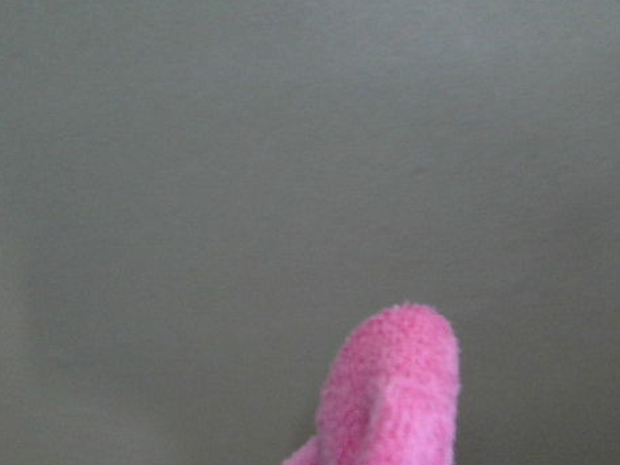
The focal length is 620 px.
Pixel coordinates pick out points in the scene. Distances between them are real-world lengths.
Euclidean point x=172, y=334–point x=229, y=263 = 3.1 centimetres
distance camera to point x=480, y=86 = 19.9 centimetres
distance from point x=106, y=460 to point x=480, y=86 = 17.5 centimetres
point x=172, y=334 observed depth = 20.7 centimetres
